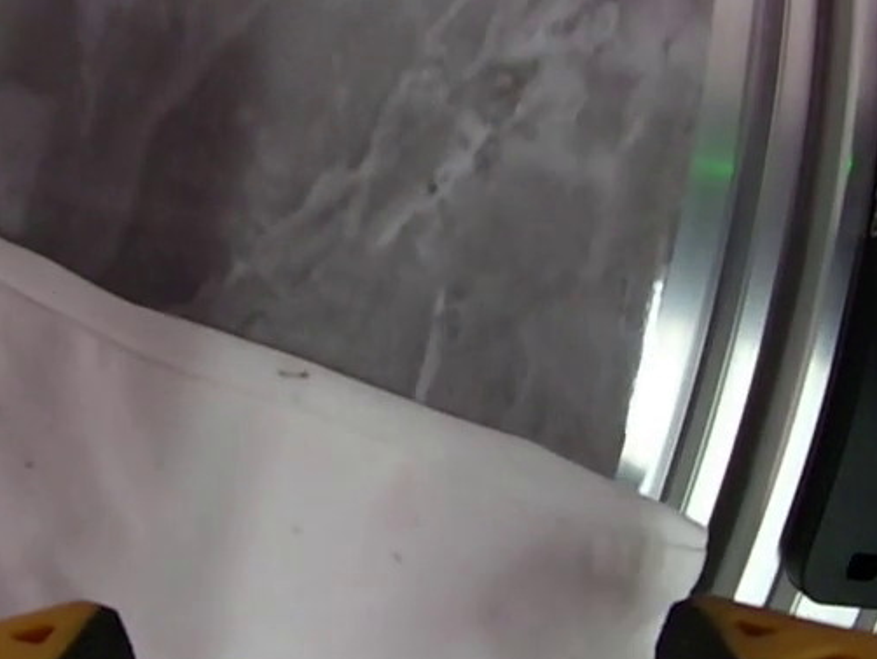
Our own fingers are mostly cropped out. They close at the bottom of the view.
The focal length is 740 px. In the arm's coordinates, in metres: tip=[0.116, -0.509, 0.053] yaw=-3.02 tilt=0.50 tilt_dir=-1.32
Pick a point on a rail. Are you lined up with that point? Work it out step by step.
Rail: at (748, 86)
Where the gripper would land: (421, 538)
Error right in the image ≈ 0.067 m
Error up in the image ≈ 0.089 m
Image right, in the arm's axes = (cos(yaw), sin(yaw)) = (cos(-3.02), sin(-3.02)) = (-0.993, -0.121)
Image up, in the arm's axes = (-sin(yaw), cos(yaw)) = (0.121, -0.993)
Move = error right × image right + error up × image up = 0.067 × (-0.993, -0.121) + 0.089 × (0.121, -0.993) = (-0.056, -0.096) m
Target = tip + move = (0.116, -0.509) + (-0.056, -0.096) = (0.060, -0.605) m
Length of the move = √((-0.056)² + (-0.096)²) = 0.111 m
Lined up (within 0.02 m)? 0.111 ≥ 0.02, so no
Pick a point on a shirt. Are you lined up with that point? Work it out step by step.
Shirt: at (67, 471)
Where the gripper would land: (421, 538)
Error right in the image ≈ -0.075 m
Error up in the image ≈ 0.008 m
Image right, in the arm's axes = (cos(yaw), sin(yaw)) = (cos(-3.02), sin(-3.02)) = (-0.993, -0.121)
Image up, in the arm's axes = (-sin(yaw), cos(yaw)) = (0.121, -0.993)
Move = error right × image right + error up × image up = -0.075 × (-0.993, -0.121) + 0.008 × (0.121, -0.993) = (0.075, 0.001) m
Target = tip + move = (0.116, -0.509) + (0.075, 0.001) = (0.191, -0.508) m
Length of the move = √(0.075² + 0.001²) = 0.075 m
Lined up (within 0.02 m)? 0.075 ≥ 0.02, so no
